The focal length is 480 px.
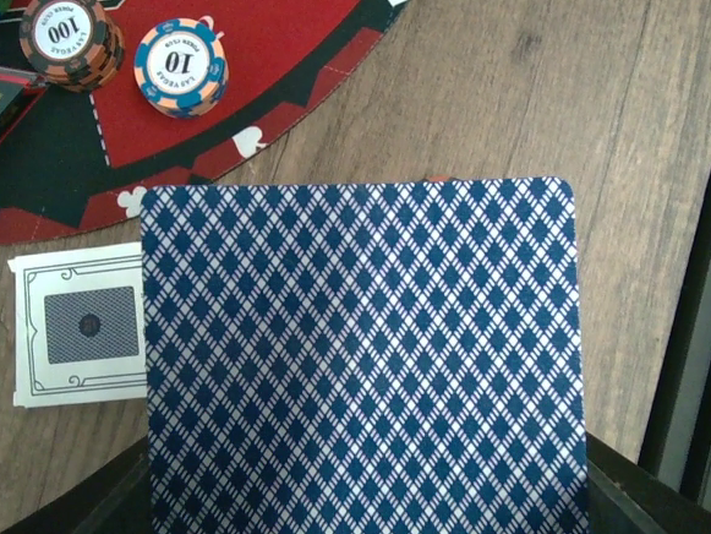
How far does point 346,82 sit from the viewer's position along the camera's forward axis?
214mm

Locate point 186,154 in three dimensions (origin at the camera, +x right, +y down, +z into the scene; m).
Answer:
(-0.077, -0.051, 0.218)

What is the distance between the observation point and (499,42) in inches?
8.17

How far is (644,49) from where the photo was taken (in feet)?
0.660

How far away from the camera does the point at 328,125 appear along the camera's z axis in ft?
0.701

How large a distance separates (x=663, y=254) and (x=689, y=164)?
0.040m

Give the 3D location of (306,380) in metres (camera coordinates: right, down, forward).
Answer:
(-0.007, 0.016, 0.067)

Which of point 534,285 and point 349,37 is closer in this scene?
point 534,285

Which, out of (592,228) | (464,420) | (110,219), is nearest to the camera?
(464,420)

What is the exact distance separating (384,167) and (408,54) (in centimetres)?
5.2

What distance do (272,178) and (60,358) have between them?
117 mm

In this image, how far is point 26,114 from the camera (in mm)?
227

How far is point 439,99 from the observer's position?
8.24 inches

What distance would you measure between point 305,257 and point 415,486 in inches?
1.34

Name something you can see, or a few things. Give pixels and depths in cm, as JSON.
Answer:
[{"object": "white card box", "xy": [81, 323], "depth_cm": 20.1}]

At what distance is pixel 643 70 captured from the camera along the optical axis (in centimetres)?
20.1

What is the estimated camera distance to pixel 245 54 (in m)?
0.217

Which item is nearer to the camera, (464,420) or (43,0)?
(464,420)
